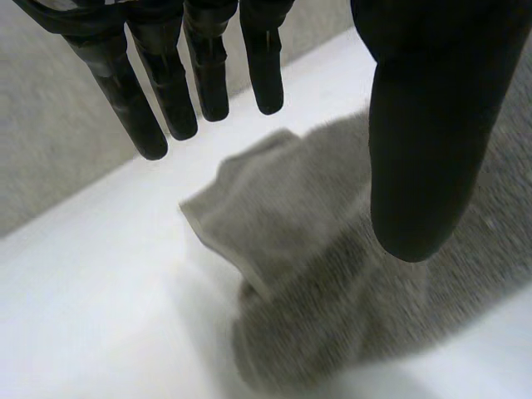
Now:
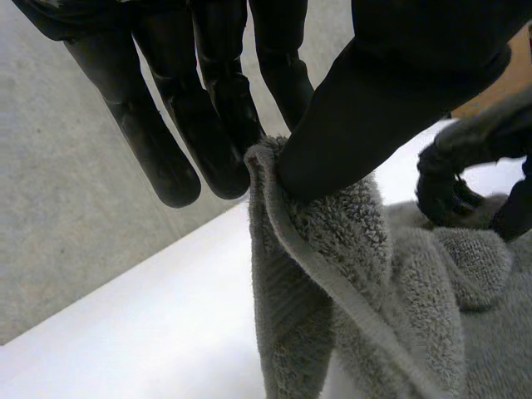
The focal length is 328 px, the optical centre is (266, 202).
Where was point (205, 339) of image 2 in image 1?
[173, 219]
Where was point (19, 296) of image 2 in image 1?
[19, 189]
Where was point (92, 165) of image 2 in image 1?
[67, 60]
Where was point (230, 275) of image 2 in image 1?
[204, 167]
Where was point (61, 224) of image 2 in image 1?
[46, 122]
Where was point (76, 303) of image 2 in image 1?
[73, 197]
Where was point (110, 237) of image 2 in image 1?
[96, 135]
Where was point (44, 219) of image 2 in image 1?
[28, 116]
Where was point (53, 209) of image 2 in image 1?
[35, 107]
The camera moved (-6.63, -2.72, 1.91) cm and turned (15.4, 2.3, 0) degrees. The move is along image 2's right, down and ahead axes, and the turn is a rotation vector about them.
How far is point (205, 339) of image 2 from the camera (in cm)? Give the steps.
Same point in image 1: (173, 219)
Lens distortion: small
With the camera's turn undone = (173, 219) rotated by (-15.4, -2.3, 0) degrees = (153, 312)
Shift in x = 153 − 205 = -52 px
Pixels from centre = 153 − 266 = -113 px
Depth = (focal length × move right − pixels from centre × move ahead) ÷ shift = (328 × (-6.63) − (-113) × 1.91) ÷ (-52) = (-2174.64 − (-215.83)) ÷ (-52) = -1958.81 ÷ (-52) = 37.7 cm
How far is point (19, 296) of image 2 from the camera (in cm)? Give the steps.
Same point in image 1: (19, 189)
Lens distortion: small
With the camera's turn undone = (19, 189) rotated by (-15.4, -2.3, 0) degrees = (-9, 280)
Shift in x = -9 − 19 = -28 px
Pixels from centre = -9 − 266 = -275 px
Depth = (focal length × move right − pixels from centre × move ahead) ÷ shift = (328 × (-6.63) − (-275) × 1.91) ÷ (-28) = (-2174.64 − (-525.25)) ÷ (-28) = -1649.39 ÷ (-28) = 58.9 cm
